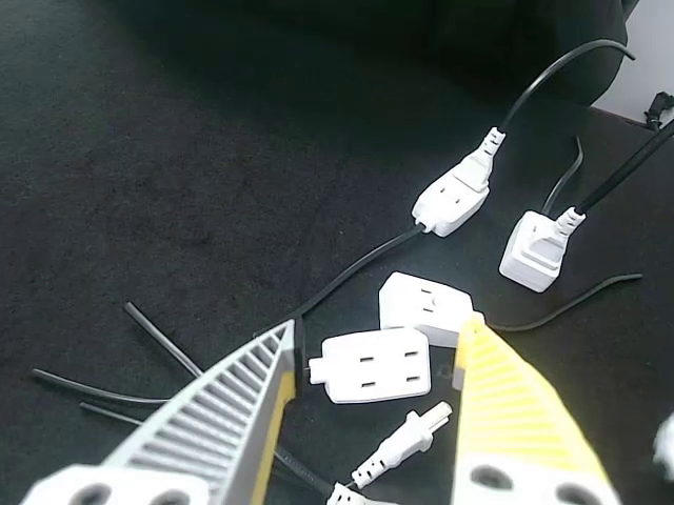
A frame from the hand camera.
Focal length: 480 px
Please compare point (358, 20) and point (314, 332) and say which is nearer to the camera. point (314, 332)
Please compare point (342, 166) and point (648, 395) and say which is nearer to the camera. point (648, 395)
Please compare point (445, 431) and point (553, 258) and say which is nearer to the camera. point (445, 431)
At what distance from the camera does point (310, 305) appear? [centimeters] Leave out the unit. 25.9
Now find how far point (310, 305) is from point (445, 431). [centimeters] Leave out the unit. 9.2
